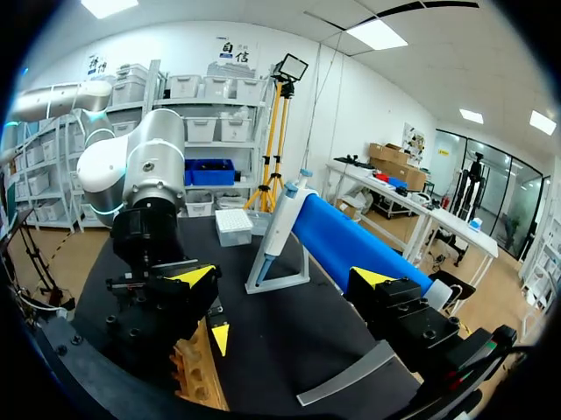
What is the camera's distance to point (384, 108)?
111.43 inches

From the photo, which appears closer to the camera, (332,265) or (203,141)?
(332,265)

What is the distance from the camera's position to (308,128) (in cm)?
245.7

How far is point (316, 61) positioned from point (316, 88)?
0.455 metres

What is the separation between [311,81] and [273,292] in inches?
104.85

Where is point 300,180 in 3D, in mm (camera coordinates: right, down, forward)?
(23, -34, 262)

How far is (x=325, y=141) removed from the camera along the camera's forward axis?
2.648 meters

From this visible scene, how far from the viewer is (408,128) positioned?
128.07 inches

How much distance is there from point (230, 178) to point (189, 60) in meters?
1.596

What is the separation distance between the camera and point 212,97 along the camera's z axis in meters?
1.433

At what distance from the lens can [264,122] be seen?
1.666 meters

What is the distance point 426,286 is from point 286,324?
308mm

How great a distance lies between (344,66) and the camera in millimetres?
2221

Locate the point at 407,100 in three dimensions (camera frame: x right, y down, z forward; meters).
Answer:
(2.757, -2.350, 2.973)

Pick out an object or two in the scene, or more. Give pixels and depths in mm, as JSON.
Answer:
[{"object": "pipette", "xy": [282, 223], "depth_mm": 275}]

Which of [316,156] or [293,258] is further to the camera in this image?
[316,156]

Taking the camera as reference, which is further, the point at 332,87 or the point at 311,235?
the point at 332,87

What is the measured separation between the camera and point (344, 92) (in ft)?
7.949
